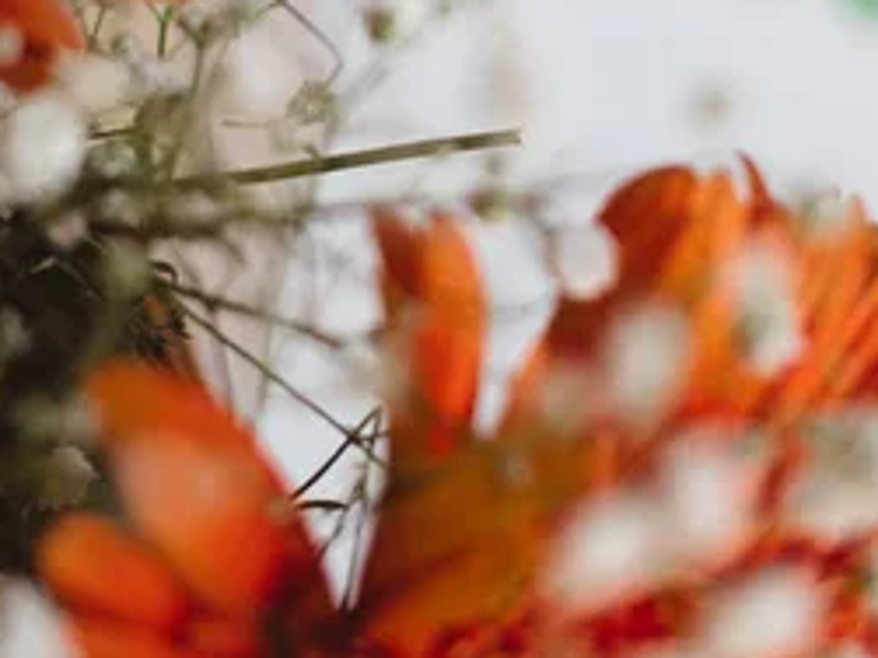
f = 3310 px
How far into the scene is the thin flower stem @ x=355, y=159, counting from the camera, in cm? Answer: It's roughly 27.0 cm from the lens.
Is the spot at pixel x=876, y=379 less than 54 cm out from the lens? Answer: yep
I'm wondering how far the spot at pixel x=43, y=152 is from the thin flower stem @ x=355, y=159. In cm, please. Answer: roughly 3.1 cm
